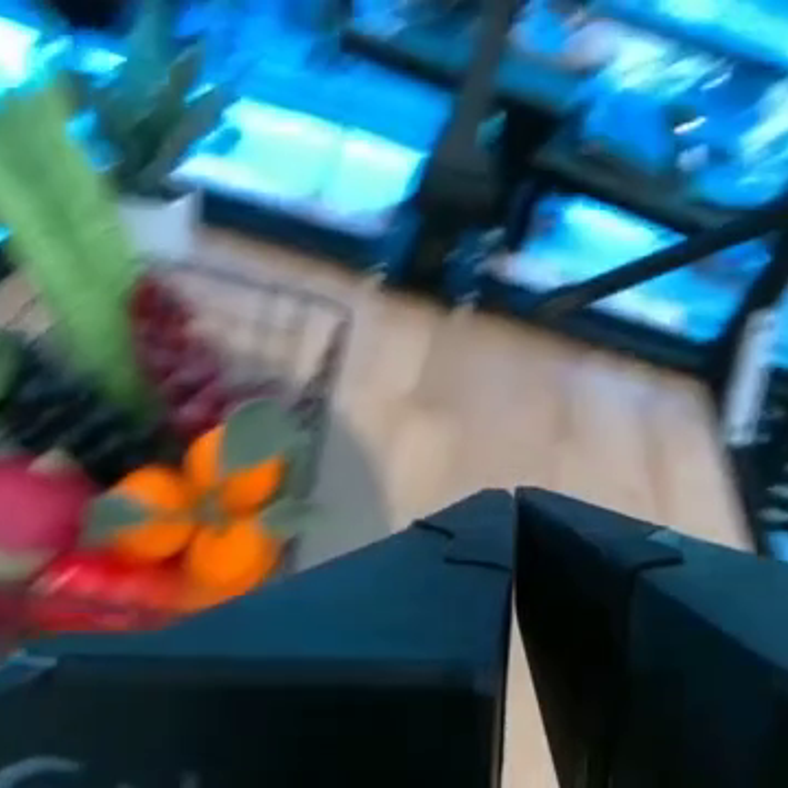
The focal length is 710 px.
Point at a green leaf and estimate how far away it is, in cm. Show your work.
Pixel: (259, 425)
Edges: (221, 442), (294, 418)
Span in pixels = sqrt((294 - 221)^2 + (442 - 418)^2) = 77 px
Real span ≈ 3.8 cm
Distance = focal length * real span / span in pixels = 710 * 3.8 / 77 = 35.0 cm
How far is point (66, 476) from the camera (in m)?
0.375
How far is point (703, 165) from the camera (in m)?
1.243
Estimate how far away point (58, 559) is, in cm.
33.8
